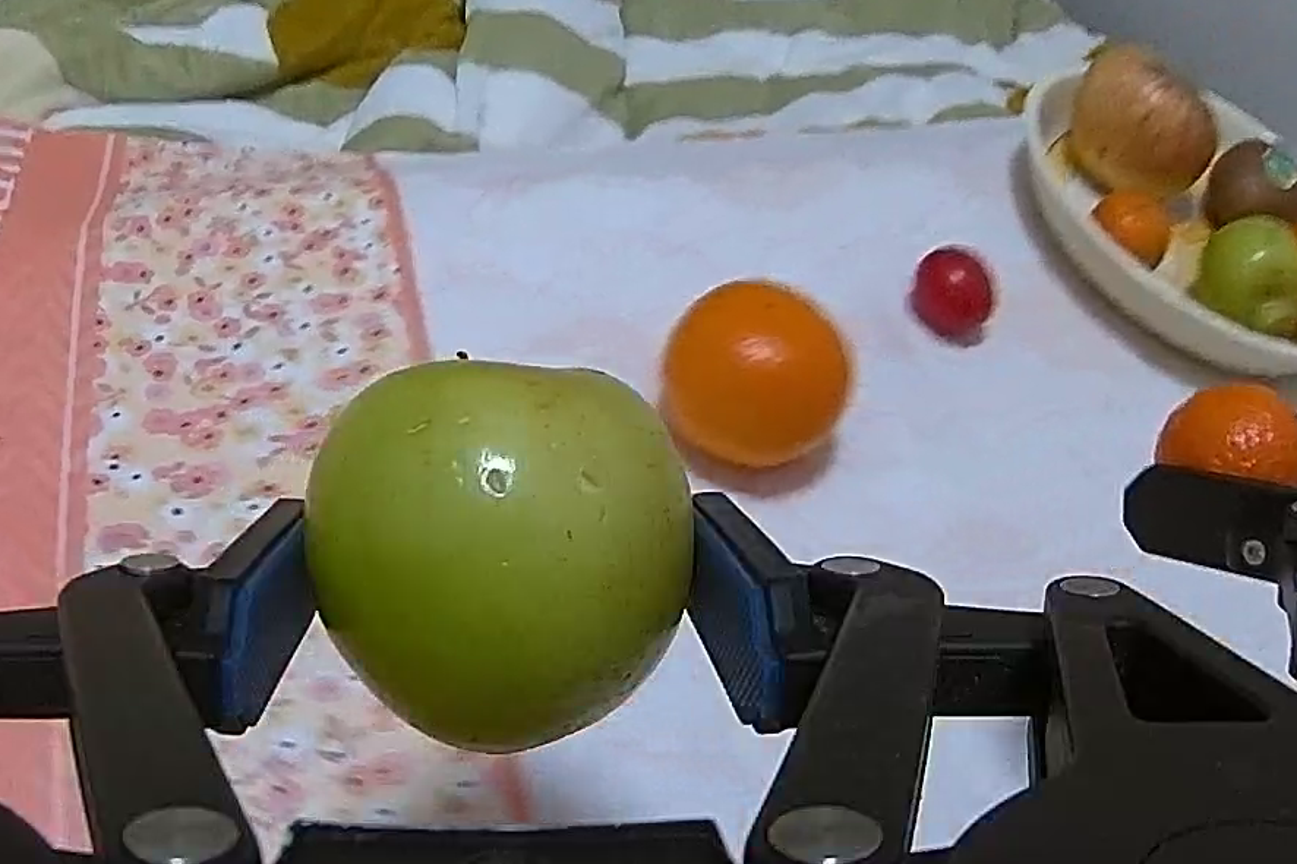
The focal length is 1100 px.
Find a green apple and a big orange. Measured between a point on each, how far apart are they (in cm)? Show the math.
Green apple: at (499, 519), depth ~ 12.0 cm
Big orange: at (760, 366), depth ~ 30.7 cm
Gap in the image plane ~ 7.3 cm
Depth gap = 30.7 - 12.0 = 18.7 cm
Total distance = sqrt(gap in the image plane**2 + depth gap**2) = sqrt(7.3**2 + 18.7**2) = 20.1 cm
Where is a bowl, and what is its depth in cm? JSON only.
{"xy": [1158, 300], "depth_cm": 36.5}
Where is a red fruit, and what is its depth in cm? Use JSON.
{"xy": [955, 280], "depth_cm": 37.3}
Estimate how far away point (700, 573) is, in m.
0.134
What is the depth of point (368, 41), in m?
0.785
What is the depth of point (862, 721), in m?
0.078
